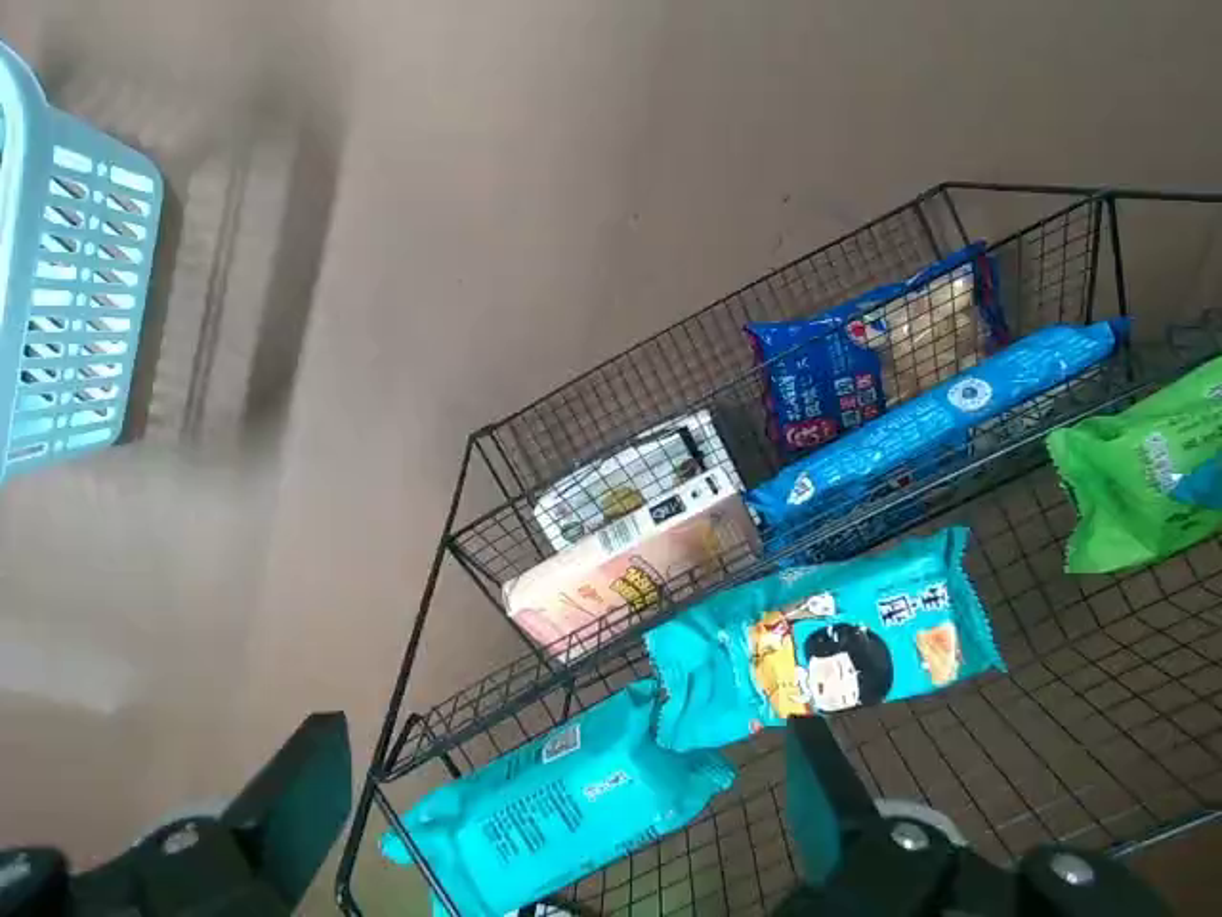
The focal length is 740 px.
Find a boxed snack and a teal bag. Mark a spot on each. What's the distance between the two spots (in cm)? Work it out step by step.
Boxed snack: pixel (697, 530), depth ≈ 43.8 cm
Teal bag: pixel (592, 791), depth ≈ 26.0 cm
Offset in the image plane ≈ 9.5 cm
Depth offset = 43.8 − 26.0 = 17.8 cm
Distance = √(offset in the image plane² + depth offset²) = √(9.5² + 17.8²) = 20.2 cm
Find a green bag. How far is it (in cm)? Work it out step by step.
Position in the image: (1121, 463)
Edges: (1134, 405), (1158, 558)
Size in pixels = √((1158 − 1134)² + (558 − 405)²) = 155 px
Actual size ≈ 5.2 cm
Depth = focal length × actual size / size in pixels = 740 × 5.2 / 155 = 24.8 cm
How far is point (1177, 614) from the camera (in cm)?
62.5
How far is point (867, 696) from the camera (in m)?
0.251
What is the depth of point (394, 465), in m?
0.642
